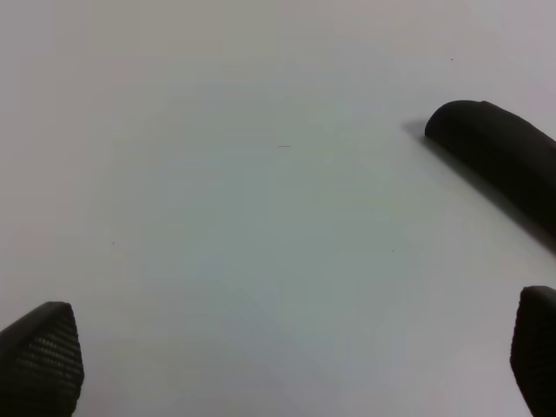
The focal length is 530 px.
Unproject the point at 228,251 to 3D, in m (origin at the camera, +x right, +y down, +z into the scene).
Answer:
(-0.038, 0.031, 0.390)

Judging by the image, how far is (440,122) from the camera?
44.1 cm

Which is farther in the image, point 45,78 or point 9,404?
point 45,78

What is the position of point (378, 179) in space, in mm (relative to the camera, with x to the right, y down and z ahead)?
(80, -25, 436)

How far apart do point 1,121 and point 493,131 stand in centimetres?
40.1

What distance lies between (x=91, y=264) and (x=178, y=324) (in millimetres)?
78

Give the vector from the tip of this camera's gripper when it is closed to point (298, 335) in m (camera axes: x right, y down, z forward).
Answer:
(0.008, 0.057, 0.236)

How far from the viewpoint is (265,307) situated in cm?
36.6

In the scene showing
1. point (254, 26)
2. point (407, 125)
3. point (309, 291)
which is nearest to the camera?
point (309, 291)

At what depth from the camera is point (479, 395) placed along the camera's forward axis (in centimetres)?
34.2

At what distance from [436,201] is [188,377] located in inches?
9.17

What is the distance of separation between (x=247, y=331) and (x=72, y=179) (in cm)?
18.6

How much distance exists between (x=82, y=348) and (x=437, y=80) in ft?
1.252

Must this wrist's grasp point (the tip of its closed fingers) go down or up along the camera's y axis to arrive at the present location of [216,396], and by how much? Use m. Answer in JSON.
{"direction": "down", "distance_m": 0.088}

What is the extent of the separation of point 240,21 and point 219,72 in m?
0.076

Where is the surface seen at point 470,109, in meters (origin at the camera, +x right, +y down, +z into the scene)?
(0.154, -0.081, 0.434)

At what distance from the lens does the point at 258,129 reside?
46.0cm

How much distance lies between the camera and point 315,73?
0.502 metres

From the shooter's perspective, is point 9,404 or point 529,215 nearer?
point 9,404

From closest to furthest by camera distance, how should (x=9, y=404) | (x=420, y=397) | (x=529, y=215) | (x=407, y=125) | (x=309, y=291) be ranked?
(x=9, y=404) < (x=420, y=397) < (x=309, y=291) < (x=529, y=215) < (x=407, y=125)

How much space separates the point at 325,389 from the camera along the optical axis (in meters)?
0.338

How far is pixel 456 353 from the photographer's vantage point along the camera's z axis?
1.172 ft

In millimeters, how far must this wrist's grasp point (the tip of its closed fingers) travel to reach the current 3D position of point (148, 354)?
249

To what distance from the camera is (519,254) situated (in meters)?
0.402

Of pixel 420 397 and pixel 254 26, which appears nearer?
pixel 420 397

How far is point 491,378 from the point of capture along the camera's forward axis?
0.349 metres

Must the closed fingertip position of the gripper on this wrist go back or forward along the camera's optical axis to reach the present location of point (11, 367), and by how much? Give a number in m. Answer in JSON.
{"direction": "back", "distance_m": 0.028}
